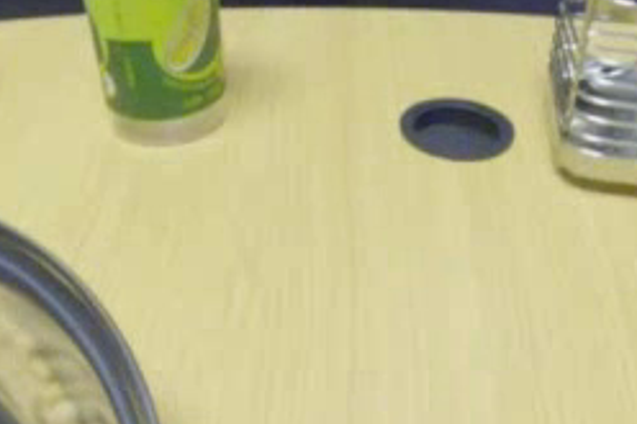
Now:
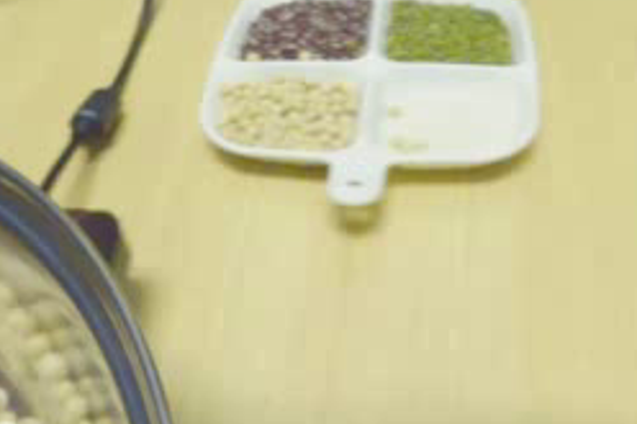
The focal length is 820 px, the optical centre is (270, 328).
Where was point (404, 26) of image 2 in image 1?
out of view
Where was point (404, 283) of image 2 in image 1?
out of view
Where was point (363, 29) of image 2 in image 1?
out of view
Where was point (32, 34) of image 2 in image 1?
out of view
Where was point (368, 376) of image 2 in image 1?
out of view
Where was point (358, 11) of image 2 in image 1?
out of view
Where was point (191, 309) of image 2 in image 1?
out of view
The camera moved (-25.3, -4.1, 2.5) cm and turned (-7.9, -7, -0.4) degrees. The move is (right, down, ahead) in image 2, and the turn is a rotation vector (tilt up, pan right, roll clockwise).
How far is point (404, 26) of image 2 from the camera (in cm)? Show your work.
Match in image 1: out of view, so can't triangulate
Depth ≈ 41.1 cm
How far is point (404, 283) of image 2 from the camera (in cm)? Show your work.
Match in image 1: out of view, so can't triangulate
Depth ≈ 32.8 cm
